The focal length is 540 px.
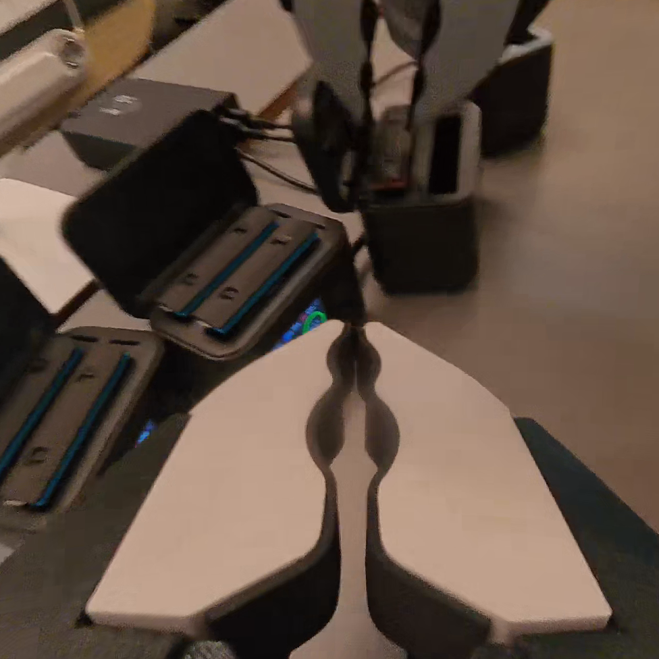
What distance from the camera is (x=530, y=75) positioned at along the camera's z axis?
0.905 feet

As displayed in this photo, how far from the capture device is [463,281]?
0.236 meters

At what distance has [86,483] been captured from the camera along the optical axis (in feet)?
0.533

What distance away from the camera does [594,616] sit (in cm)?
6.0

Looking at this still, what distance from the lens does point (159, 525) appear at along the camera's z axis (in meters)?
0.073

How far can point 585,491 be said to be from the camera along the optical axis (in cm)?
7.7

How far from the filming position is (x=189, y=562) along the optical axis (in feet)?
0.224

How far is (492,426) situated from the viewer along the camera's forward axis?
0.091 meters

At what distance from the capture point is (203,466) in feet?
0.274
